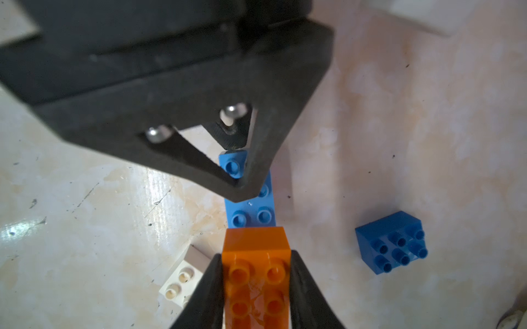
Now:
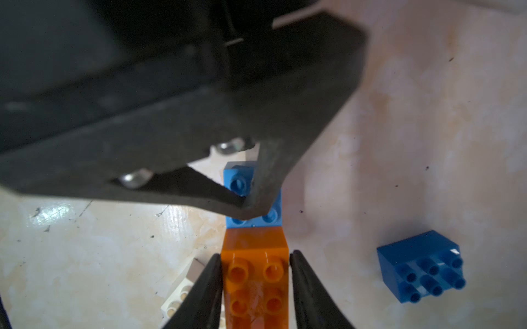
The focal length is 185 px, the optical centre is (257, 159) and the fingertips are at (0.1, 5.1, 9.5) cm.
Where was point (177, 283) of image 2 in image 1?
[174, 269]
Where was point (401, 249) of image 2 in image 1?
[375, 227]
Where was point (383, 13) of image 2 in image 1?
[352, 27]
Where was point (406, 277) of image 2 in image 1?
[379, 249]
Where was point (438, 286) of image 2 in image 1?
[405, 256]
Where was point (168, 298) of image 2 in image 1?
[164, 283]
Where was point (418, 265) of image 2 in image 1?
[389, 239]
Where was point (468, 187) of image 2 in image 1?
[427, 172]
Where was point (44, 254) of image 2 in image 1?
[38, 247]
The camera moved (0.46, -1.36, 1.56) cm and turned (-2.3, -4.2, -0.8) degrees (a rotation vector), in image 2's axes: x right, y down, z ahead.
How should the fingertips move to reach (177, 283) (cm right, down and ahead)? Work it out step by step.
Match in image 1: (174, 269)
Lens distortion: small
Without the rotation = (174, 269) rotated by (2.3, 4.2, 0.8) degrees = (190, 255)
Shift in y = 255 - 283 = -28 px
Pixels from centre = 255 - 159 = 96 px
Depth = (focal length * move down - pixels from centre * move ahead) / shift = (185 * (-1.36) - 96 * 1.56) / (-28) = (-251.6 - 149.76) / (-28) = -401.36 / (-28) = 14.3 cm
Right of the camera ≈ -6.2 cm
Down from the camera ≈ 8.9 cm
Offset = (right, down, depth) - fingertips = (-6.2, 8.9, 14.3) - (0.1, 5.1, 9.5) = (-6.3, 3.8, 4.8) cm
Between the fingers? no
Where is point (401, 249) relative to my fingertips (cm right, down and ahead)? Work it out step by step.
Match in image 1: (375, 227)
Lens distortion: small
Without the rotation = (375, 227) rotated by (2.3, 4.2, 0.8) degrees = (392, 224)
Shift in y = 224 - 249 = -25 px
Pixels from centre = 224 - 159 = 65 px
Depth = (focal length * move down - pixels from centre * move ahead) / shift = (185 * (-1.36) - 65 * 1.56) / (-25) = (-251.6 - 101.4) / (-25) = -353 / (-25) = 14.1 cm
Right of the camera ≈ 11.0 cm
Down from the camera ≈ 6.4 cm
Offset = (right, down, depth) - fingertips = (11.0, 6.4, 14.1) - (0.1, 5.1, 9.5) = (10.9, 1.3, 4.6) cm
Between the fingers? no
